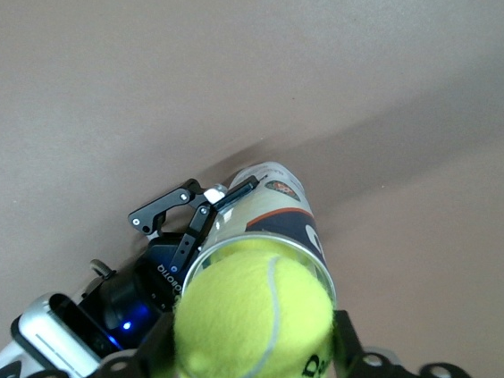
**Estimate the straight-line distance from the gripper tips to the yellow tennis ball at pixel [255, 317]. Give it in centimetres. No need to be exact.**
4

